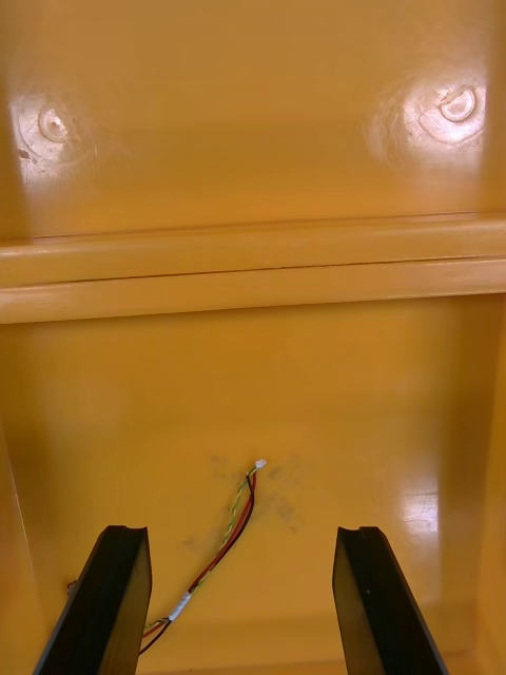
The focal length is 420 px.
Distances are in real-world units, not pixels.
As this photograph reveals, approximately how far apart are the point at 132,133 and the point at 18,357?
5.45 inches

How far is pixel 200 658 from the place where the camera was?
11.45 inches

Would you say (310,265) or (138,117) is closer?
(310,265)

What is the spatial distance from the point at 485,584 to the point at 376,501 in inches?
4.03

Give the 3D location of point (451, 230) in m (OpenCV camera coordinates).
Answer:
(0.083, -0.043, 0.166)

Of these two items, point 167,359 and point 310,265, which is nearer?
point 310,265

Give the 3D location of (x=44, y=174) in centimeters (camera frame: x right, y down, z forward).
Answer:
(-10.4, -8.5, 21.5)

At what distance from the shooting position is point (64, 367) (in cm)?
23.9

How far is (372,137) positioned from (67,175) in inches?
6.33

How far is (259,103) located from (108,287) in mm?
125

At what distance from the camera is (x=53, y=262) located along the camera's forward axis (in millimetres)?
165

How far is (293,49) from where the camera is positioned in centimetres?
20.6

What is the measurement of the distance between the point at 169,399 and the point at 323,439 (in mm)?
97

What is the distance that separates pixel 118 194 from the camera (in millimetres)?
219

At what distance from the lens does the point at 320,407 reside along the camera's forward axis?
25.1cm

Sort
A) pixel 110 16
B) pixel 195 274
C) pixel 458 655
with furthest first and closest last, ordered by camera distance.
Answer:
pixel 458 655 > pixel 110 16 > pixel 195 274

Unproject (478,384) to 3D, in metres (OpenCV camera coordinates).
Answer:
(0.143, 0.029, 0.252)

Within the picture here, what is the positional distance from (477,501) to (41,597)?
296 mm

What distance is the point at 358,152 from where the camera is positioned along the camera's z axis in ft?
0.716

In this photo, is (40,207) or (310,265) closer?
(310,265)

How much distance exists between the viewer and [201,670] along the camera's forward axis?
11.55 inches

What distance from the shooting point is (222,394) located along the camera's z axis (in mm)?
246

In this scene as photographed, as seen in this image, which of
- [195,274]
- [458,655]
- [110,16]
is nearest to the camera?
[195,274]
